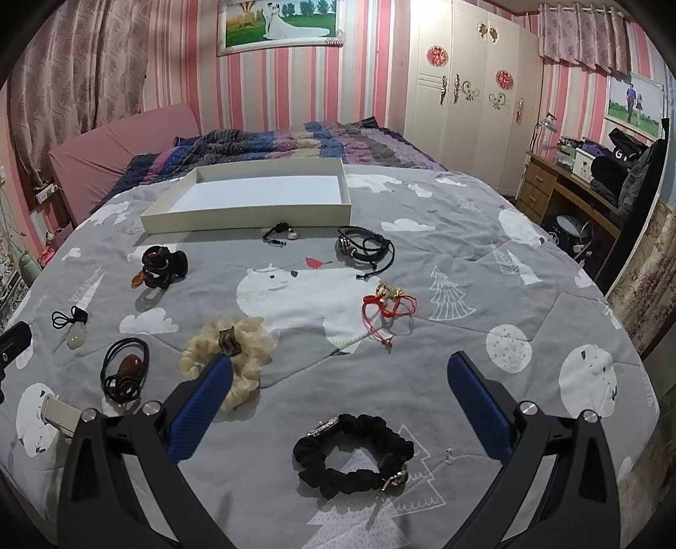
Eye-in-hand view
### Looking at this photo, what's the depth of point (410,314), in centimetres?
Approximately 23.8 cm

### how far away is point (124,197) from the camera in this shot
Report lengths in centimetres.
Approximately 48.1 cm

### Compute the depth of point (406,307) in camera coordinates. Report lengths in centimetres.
Approximately 24.6 cm

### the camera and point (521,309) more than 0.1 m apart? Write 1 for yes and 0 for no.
1

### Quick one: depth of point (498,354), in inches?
Approximately 7.9 in

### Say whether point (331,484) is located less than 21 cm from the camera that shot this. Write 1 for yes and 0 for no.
1

